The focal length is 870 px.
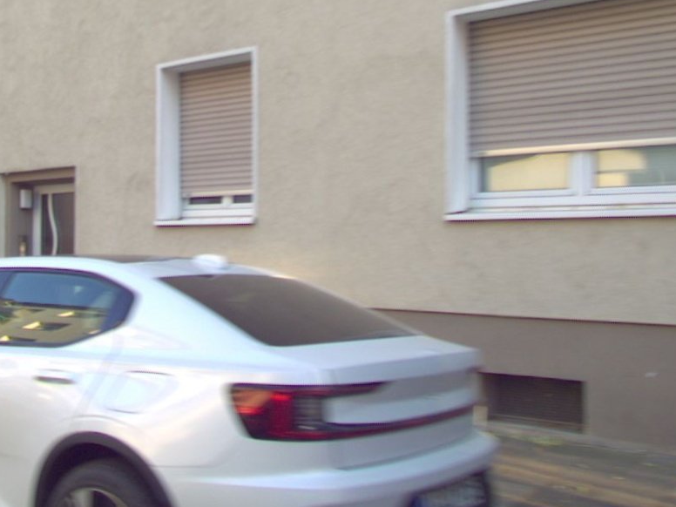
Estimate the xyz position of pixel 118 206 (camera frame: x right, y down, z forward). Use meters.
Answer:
(-2.28, -0.48, 8.90)

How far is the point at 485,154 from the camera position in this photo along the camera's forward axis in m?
7.35

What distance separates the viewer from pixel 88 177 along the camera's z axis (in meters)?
9.11

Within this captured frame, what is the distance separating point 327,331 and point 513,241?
3.61 metres

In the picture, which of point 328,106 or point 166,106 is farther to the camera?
point 166,106

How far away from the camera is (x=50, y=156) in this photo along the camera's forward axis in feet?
31.0

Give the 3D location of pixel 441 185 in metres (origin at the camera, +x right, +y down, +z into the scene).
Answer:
(0.79, -0.52, 7.10)

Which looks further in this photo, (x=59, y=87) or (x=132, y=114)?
(x=59, y=87)

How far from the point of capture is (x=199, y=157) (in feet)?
28.6

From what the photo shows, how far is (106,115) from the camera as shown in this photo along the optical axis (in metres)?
8.96

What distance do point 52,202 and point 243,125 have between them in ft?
11.4

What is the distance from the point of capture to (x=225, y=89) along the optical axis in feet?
28.0

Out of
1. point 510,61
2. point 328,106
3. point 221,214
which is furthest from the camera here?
point 221,214

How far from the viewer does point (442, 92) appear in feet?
23.5

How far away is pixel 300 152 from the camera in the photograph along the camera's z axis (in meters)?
7.73

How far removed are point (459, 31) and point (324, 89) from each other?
1174 mm

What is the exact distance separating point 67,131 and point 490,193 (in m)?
4.72

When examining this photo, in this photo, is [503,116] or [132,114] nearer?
[503,116]

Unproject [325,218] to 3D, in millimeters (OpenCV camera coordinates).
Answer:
(-115, -300, 7608)

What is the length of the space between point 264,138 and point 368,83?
1101 millimetres

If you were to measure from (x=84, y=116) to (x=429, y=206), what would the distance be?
412 centimetres

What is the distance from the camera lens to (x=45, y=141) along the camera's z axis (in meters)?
9.48

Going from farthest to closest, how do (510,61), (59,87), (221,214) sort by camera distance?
(59,87) > (221,214) > (510,61)
